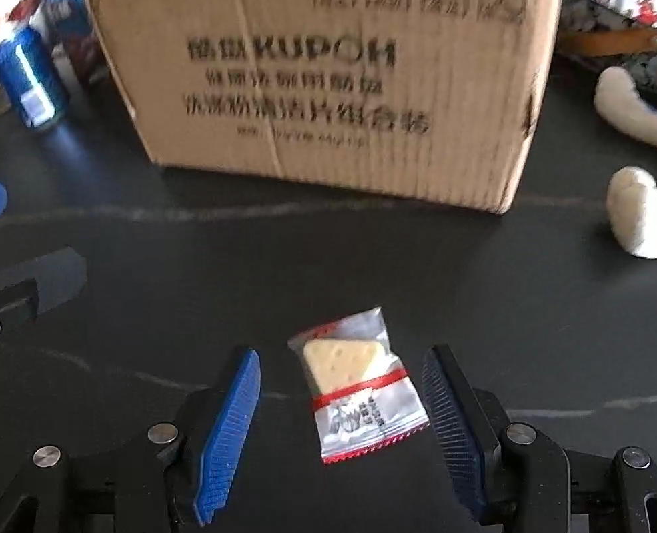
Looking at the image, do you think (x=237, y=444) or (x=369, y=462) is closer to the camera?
(x=237, y=444)

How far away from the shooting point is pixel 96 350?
0.636 ft

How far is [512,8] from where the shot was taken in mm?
117

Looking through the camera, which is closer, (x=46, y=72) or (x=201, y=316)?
(x=201, y=316)

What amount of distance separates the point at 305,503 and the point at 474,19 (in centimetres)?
19.8

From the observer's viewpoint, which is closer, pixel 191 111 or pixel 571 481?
pixel 571 481

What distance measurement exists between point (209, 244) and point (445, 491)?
0.17 m

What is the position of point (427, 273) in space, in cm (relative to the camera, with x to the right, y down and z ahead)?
(4.9, 0.4, 19.9)

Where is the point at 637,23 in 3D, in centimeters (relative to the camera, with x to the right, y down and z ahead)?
(25.1, -19.4, 21.8)

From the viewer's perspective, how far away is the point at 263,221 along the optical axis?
231 mm

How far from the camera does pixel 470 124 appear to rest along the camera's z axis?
0.547 ft

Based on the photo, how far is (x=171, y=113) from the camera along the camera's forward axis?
0.22 meters

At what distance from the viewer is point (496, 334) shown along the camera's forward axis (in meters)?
0.18

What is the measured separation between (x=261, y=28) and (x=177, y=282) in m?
0.14

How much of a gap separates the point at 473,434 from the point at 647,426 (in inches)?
5.32

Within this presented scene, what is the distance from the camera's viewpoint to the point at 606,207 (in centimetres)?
20.8

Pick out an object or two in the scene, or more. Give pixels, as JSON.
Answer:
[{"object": "clear-wrapped cracker packet", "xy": [358, 382]}]

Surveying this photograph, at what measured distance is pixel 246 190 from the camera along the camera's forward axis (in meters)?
0.25
